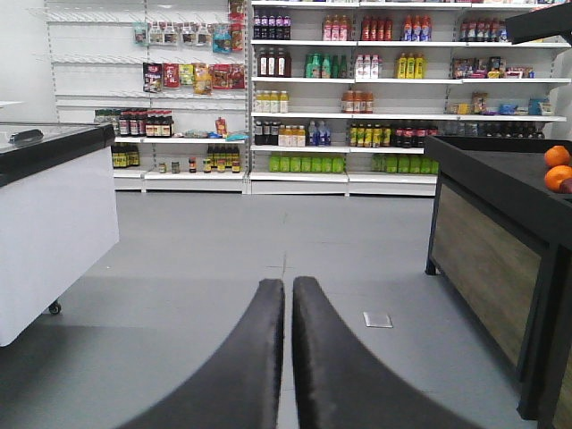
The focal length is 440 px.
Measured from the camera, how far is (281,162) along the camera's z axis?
4.068 meters

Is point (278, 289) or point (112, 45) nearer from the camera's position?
point (278, 289)

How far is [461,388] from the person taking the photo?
154.0cm

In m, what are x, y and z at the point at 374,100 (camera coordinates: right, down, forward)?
(0.846, -0.915, 4.075)

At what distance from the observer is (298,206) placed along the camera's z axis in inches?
143.14

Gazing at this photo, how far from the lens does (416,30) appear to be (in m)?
3.723

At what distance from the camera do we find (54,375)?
1.573 m

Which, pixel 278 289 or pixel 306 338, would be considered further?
pixel 278 289

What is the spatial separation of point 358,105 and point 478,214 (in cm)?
233.9

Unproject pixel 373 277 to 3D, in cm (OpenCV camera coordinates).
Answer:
(48.4, 41.7, 237.5)

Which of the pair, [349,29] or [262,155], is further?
[262,155]

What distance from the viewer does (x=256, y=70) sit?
3.920 m

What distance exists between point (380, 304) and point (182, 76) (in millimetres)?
2903

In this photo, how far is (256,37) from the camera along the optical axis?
12.383 feet

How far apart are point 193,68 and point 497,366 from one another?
3.409 m

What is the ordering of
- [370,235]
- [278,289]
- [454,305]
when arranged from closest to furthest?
[278,289]
[454,305]
[370,235]

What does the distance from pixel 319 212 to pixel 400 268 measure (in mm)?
1099

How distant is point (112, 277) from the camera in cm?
233.9

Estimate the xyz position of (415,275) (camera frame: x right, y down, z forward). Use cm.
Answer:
(71.8, 41.3, 240.8)

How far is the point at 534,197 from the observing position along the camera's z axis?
1.216m

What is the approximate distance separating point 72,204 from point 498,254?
1.511m

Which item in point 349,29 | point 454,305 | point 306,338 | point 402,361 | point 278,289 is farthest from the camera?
point 349,29

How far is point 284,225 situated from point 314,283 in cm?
306.5
